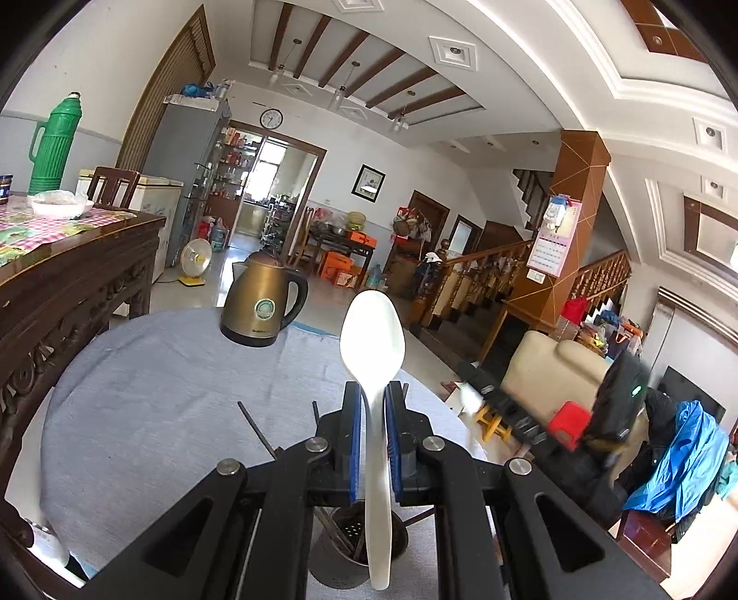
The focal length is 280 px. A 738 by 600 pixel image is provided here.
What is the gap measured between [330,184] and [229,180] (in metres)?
1.66

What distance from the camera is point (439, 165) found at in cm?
476.5

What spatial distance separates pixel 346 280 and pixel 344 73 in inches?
118.52

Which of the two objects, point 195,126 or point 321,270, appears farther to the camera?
point 321,270

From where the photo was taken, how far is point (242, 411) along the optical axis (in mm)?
419

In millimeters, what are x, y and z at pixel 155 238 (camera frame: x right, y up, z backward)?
(-672, 246, -679)

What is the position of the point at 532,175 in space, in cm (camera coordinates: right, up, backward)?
(320.1, 276.6, -433.8)

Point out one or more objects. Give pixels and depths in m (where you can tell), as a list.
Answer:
- grey table (152, 393): 0.347 m
- metal holder (358, 549)
- kettle (261, 305): 0.607 m

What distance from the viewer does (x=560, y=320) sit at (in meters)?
2.50

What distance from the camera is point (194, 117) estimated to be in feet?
5.97

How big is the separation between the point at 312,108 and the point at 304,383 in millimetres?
4672

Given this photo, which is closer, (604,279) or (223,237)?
(604,279)

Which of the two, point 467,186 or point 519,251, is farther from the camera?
point 467,186

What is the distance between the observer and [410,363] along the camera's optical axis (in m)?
2.52

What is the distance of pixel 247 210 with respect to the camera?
4.21 m

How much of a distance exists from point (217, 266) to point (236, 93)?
113.48 inches

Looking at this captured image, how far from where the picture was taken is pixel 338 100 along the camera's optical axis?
256.2 centimetres

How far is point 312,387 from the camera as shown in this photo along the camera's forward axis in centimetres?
57.6
